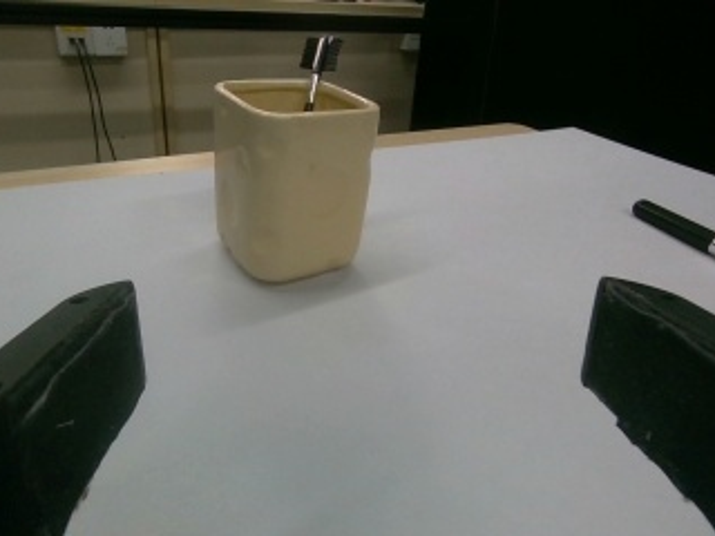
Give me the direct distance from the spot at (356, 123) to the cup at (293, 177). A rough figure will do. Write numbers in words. forty-seven millimetres
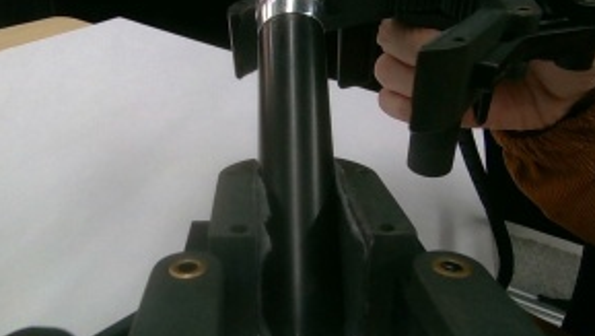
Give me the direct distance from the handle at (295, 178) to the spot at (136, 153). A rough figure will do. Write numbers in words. two hundred seventy-four millimetres
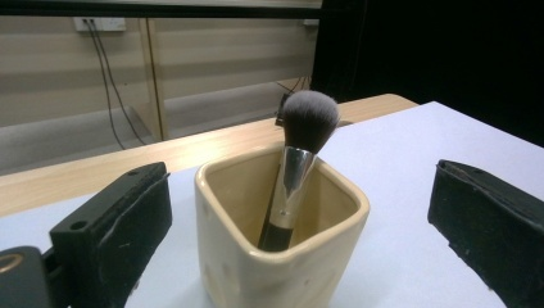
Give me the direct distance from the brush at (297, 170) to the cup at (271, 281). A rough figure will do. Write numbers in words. sixty-eight millimetres
